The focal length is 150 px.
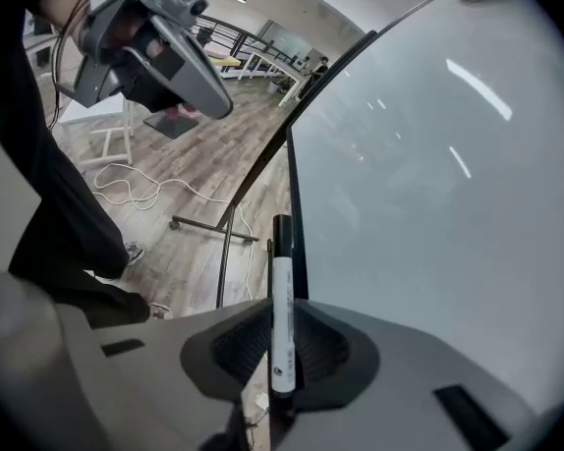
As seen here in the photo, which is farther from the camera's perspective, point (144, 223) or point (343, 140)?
point (144, 223)

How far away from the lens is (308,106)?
0.959ft

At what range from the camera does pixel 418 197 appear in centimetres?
8.9

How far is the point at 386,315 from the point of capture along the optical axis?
0.085m

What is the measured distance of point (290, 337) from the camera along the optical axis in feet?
0.340

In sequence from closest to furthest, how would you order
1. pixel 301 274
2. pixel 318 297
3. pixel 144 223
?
1. pixel 318 297
2. pixel 301 274
3. pixel 144 223

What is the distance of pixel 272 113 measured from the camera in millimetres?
2390

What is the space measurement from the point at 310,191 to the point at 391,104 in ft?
0.496

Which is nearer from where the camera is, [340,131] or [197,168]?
[340,131]

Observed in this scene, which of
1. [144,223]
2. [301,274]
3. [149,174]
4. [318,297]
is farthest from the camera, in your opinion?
[149,174]

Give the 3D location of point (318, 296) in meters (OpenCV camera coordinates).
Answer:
(0.038, 0.073, 0.142)

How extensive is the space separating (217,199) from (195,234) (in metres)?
0.329

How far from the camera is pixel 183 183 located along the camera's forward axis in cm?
95.7

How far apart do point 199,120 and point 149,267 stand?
1544 mm

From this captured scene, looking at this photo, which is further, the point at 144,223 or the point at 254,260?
the point at 254,260

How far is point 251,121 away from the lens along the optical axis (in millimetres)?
1854

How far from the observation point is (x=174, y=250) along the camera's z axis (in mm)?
767

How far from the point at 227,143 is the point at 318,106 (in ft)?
4.757

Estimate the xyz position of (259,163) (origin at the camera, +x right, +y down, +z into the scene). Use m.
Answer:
(-0.074, -0.206, 0.469)

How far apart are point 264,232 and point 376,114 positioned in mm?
1153

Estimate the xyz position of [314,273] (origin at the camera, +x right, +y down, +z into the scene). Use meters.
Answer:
(0.036, 0.053, 0.156)

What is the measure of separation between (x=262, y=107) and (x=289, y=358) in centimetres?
317.7

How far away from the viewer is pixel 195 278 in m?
0.778
